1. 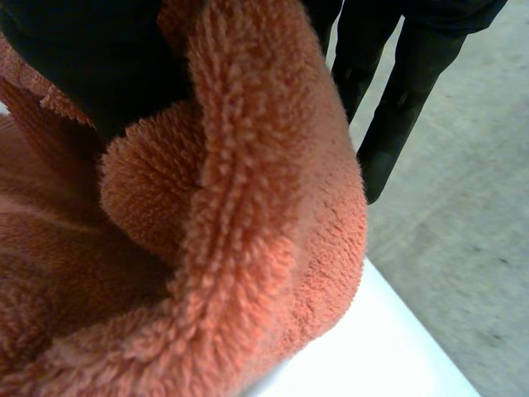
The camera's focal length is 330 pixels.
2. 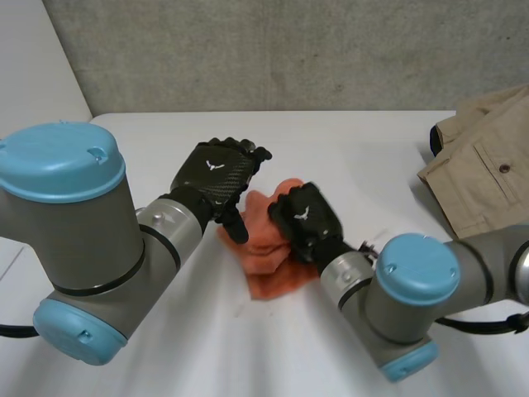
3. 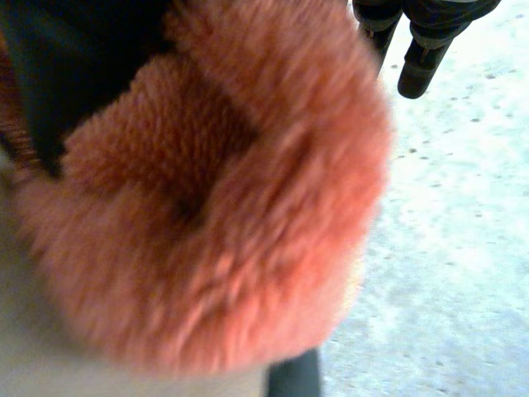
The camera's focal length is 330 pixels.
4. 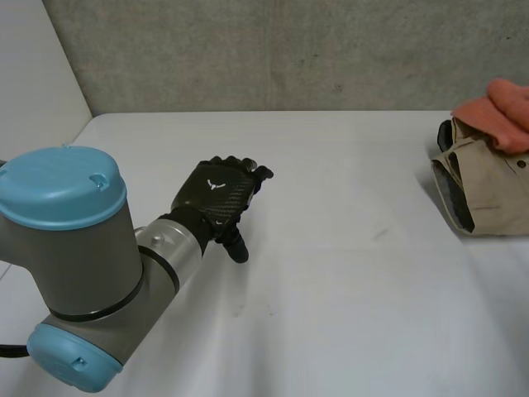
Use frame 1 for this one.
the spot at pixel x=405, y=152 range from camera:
63.7 cm
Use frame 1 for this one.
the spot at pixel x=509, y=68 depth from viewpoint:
56.8 cm
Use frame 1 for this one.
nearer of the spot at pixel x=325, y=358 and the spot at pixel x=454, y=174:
the spot at pixel x=325, y=358
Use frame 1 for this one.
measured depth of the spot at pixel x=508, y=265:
51.3 cm
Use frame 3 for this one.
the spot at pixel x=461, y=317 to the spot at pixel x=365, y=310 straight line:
14.4 cm
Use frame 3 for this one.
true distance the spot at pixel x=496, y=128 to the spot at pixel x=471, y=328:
30.5 cm
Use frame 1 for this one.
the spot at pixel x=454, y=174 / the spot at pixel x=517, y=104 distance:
15.1 cm
